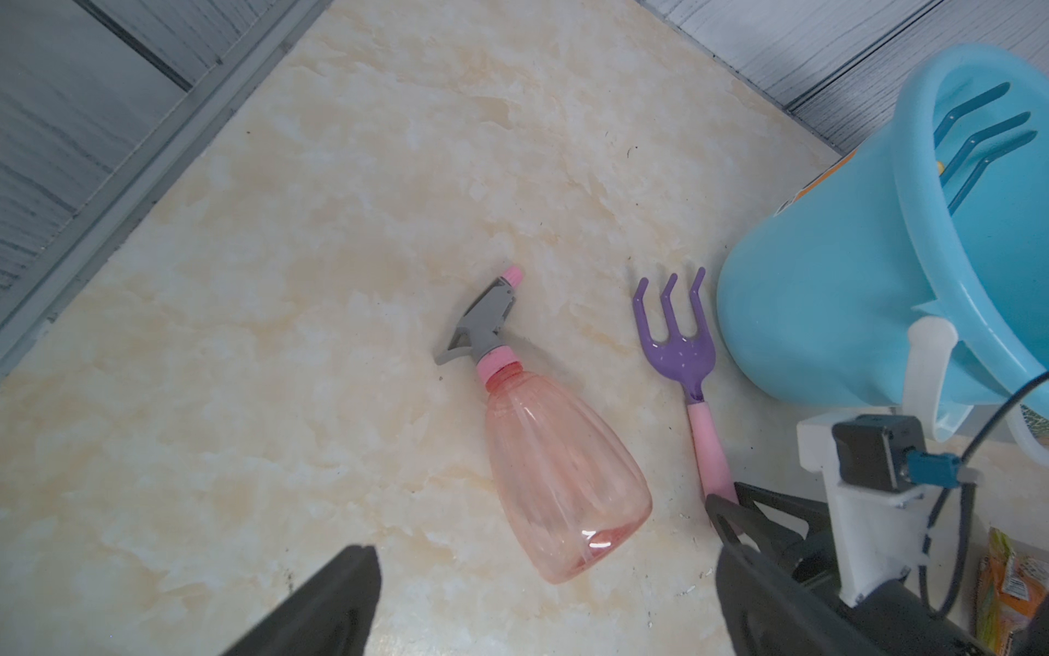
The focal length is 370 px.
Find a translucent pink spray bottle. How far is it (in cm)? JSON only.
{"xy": [570, 479], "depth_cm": 20.4}
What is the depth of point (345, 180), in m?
0.278
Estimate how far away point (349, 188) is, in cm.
27.8
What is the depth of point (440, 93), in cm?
31.6
